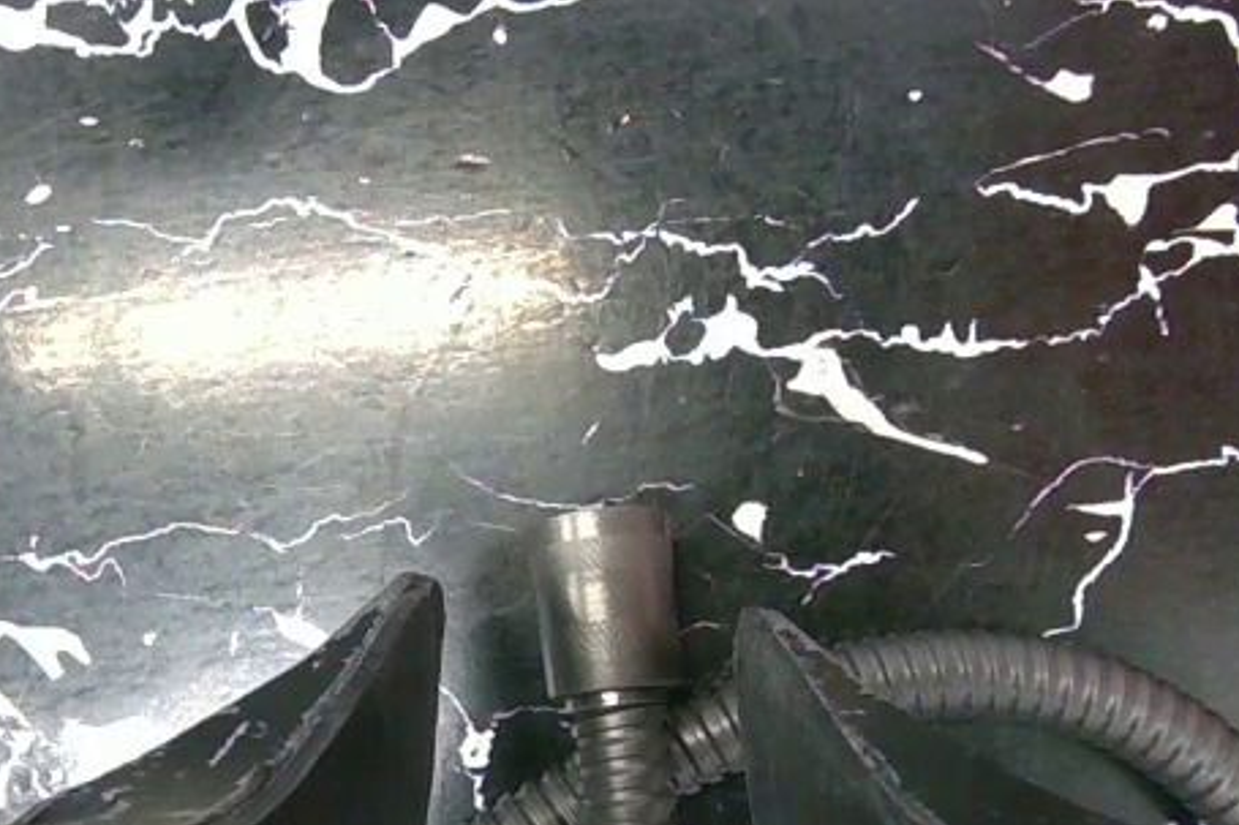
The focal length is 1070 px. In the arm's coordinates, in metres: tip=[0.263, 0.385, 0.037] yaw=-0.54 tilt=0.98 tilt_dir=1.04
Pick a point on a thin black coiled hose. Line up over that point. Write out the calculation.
Thin black coiled hose: pixel (951, 673)
Spot straight below the gripper: (578, 626)
Gap right in the picture ≈ 0.055 m
Gap up in the picture ≈ -0.008 m
Picture right, in the arm's axes = (cos(yaw), sin(yaw)) = (cos(-0.54), sin(-0.54)) = (0.858, -0.514)
Picture up, in the arm's axes = (-sin(yaw), cos(yaw)) = (0.514, 0.858)
Move = gap right × picture right + gap up × picture up = 0.055 × (0.858, -0.514) + (-0.008) × (0.514, 0.858) = (0.043, -0.035) m
Goal = tip + move = (0.263, 0.385) + (0.043, -0.035) = (0.306, 0.350) m
Distance to move = √(0.043² + (-0.035)²) = 0.055 m
Already lined up (within 0.02 m)? 0.055 ≥ 0.02, so no
